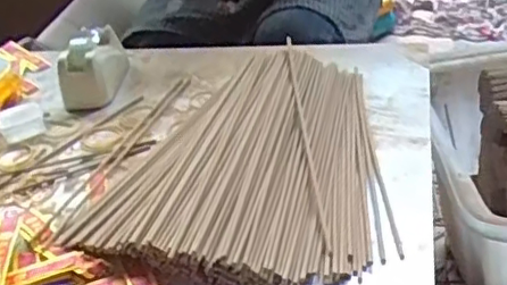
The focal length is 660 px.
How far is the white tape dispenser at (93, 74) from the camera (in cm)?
79.1
